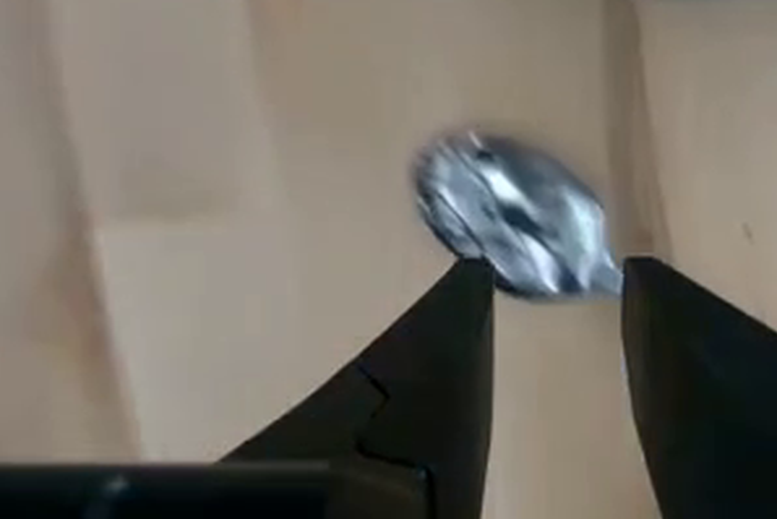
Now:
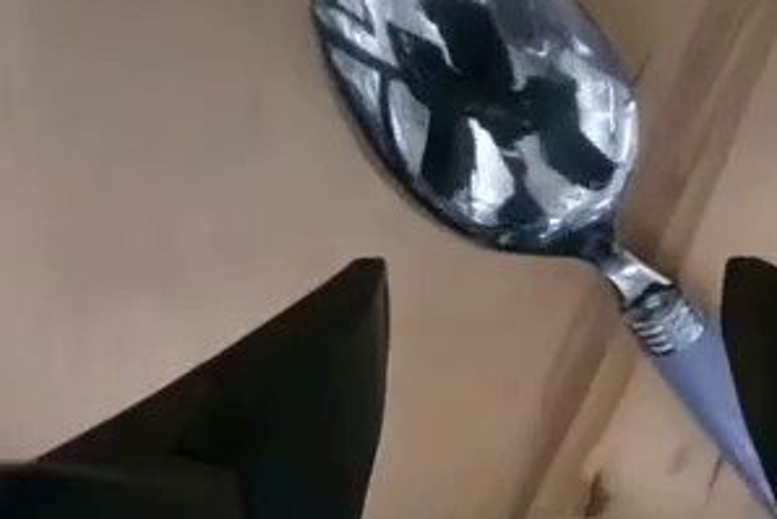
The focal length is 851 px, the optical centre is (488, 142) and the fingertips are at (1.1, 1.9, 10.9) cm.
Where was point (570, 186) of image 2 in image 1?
[583, 257]
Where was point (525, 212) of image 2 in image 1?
[569, 280]
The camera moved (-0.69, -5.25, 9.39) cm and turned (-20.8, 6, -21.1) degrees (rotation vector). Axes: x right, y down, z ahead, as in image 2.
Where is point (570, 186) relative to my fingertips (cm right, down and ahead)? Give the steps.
Same point in image 1: (583, 257)
Lens distortion: small
With the camera's turn undone = (583, 257) rotated by (20.8, -6, 21.1) degrees = (504, -39)
Disparity in y = -39 − 186 = -225 px
Pixels from centre = -39 − 142 = -181 px
Depth = (focal length × move down − pixels from centre × move ahead) ÷ disparity = (851 × (-5.25) − (-181) × 9.39) ÷ (-225) = (-4467.75 − (-1699.59)) ÷ (-225) = -2768.16 ÷ (-225) = 12.3 cm
Right of the camera = (x − centre x) × depth ÷ focal length = (570 − 488) × 12.3 ÷ 851 = 1.2 cm
Down from the camera = (y − centre y) × depth ÷ focal length = (186 − 142) × 12.3 ÷ 851 = 0.6 cm
From the fingertips = (right, down, depth) − fingertips = (1.2, 0.6, 12.3) − (1.1, 1.9, 10.9) = (0.1, -1.3, 1.4) cm
If I closed now, would that point be between the fingertips? no
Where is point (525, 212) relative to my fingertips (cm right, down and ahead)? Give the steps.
Same point in image 1: (569, 280)
Lens distortion: small
With the camera's turn undone = (569, 280) rotated by (20.8, -6, 21.1) degrees = (483, -22)
Disparity in y = -22 − 212 = -234 px
Pixels from centre = -22 − 142 = -164 px
Depth = (focal length × move down − pixels from centre × move ahead) ÷ disparity = (851 × (-5.25) − (-164) × 9.39) ÷ (-234) = (-4467.75 − (-1539.96)) ÷ (-234) = -2927.79 ÷ (-234) = 12.5 cm
Right of the camera = (x − centre x) × depth ÷ focal length = (525 − 488) × 12.5 ÷ 851 = 0.5 cm
Down from the camera = (y − centre y) × depth ÷ focal length = (212 − 142) × 12.5 ÷ 851 = 1.0 cm
From the fingertips = (right, down, depth) − fingertips = (0.5, 1.0, 12.5) − (1.1, 1.9, 10.9) = (-0.6, -0.9, 1.6) cm
If I closed now, would that point be between the fingertips? no
